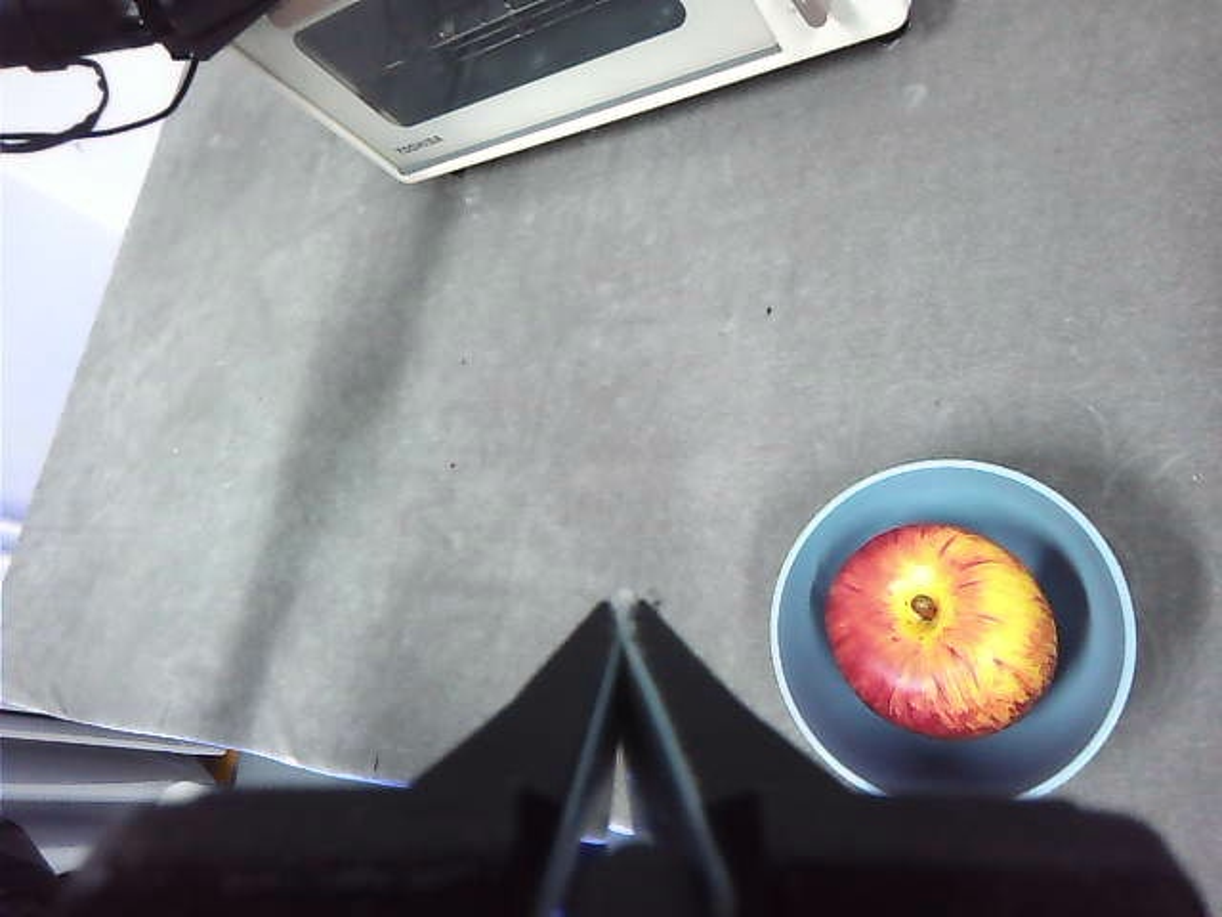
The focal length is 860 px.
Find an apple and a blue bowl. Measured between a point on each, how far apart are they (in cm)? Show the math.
Apple: pixel (940, 633), depth ≈ 28.6 cm
Blue bowl: pixel (1098, 633), depth ≈ 29.2 cm
Difference across the image ≈ 5.6 cm
Depth difference = 29.2 - 28.6 = 0.6 cm
Distance = sqrt(difference across the image^2 + depth difference^2) = sqrt(5.6^2 + 0.6^2) = 5.6 cm
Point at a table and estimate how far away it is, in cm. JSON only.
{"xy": [476, 419], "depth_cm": 53.7}
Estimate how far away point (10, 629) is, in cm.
78.1
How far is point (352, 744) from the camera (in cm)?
50.4
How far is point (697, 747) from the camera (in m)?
0.086
